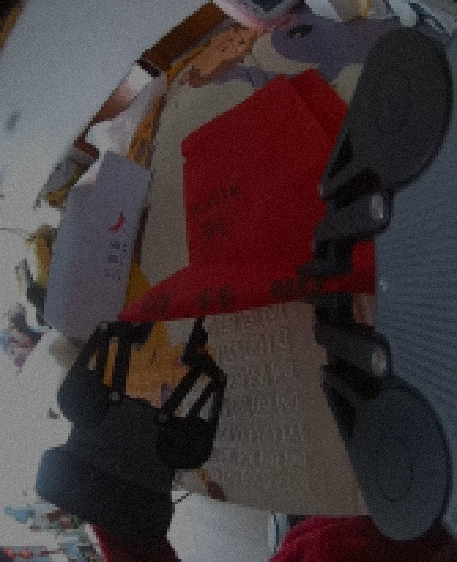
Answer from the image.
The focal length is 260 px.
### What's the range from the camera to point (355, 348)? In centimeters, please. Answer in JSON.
{"estimate_cm": 6.6}

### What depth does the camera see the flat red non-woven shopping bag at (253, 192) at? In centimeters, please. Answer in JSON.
{"estimate_cm": 24.4}

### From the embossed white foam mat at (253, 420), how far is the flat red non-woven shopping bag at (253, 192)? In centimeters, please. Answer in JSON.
{"estimate_cm": 21.3}

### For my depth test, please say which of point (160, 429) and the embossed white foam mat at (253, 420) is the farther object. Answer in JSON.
{"estimate": "embossed white foam mat at (253, 420)"}

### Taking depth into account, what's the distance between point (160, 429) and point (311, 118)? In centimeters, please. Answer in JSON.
{"estimate_cm": 29.7}

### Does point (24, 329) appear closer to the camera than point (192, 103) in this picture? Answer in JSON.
{"estimate": false}

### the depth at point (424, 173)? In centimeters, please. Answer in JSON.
{"estimate_cm": 3.9}

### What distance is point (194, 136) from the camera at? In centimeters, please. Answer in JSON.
{"estimate_cm": 32.7}

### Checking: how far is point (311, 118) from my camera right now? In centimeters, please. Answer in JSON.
{"estimate_cm": 20.4}

